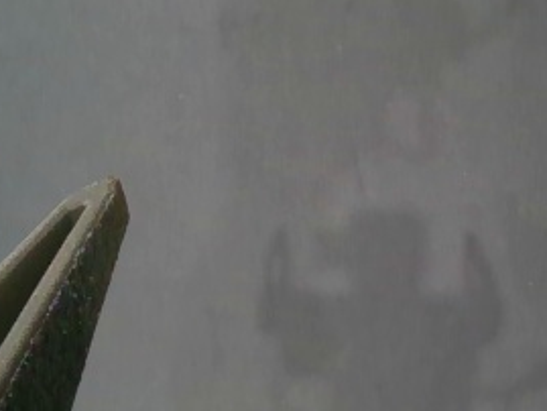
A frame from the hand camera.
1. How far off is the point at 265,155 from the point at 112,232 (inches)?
10
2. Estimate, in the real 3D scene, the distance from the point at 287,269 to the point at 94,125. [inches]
6
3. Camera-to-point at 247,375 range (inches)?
15
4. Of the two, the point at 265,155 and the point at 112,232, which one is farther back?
point at 265,155
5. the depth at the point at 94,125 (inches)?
16
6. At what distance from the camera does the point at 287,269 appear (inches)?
15
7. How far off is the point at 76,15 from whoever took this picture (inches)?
16
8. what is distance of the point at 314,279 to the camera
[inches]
15
